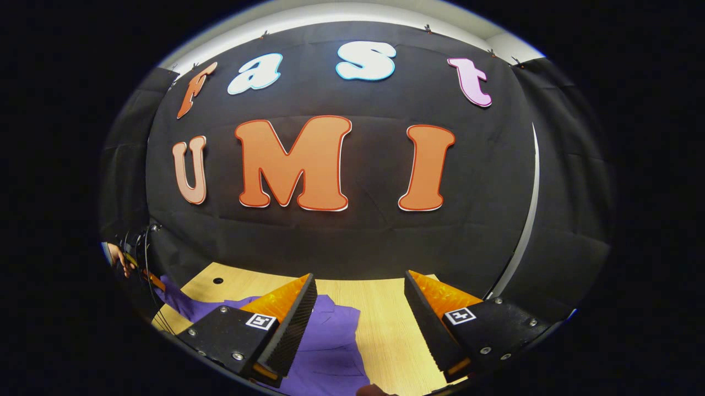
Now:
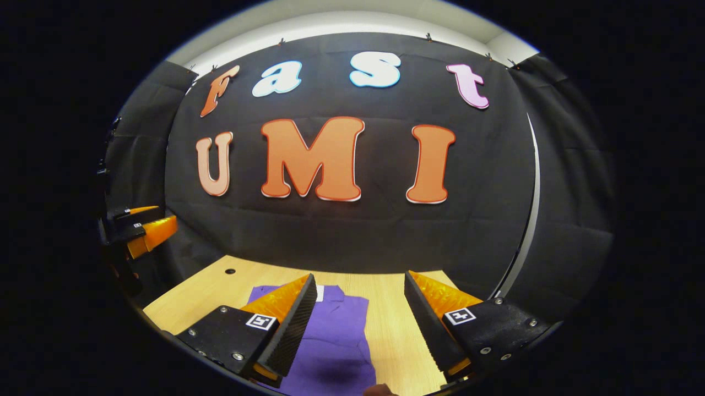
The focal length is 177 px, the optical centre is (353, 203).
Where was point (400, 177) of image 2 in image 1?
[392, 184]
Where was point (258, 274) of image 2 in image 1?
[245, 284]
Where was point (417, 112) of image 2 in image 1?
[413, 110]
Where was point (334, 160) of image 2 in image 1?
[317, 166]
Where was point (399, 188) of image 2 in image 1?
[391, 196]
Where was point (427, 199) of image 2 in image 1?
[421, 207]
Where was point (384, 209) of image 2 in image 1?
[373, 218]
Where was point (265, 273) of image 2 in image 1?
[252, 282]
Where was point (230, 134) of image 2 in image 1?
[203, 138]
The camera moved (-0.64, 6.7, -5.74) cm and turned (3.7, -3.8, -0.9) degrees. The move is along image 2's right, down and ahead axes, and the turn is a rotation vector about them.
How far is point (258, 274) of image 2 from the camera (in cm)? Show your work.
Same point in image 1: (245, 284)
Lens distortion: too large to triangulate
Estimated depth ≈ 63.1 cm
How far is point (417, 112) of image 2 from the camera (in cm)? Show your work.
Same point in image 1: (413, 110)
Lens distortion: too large to triangulate
Estimated depth ≈ 48.2 cm
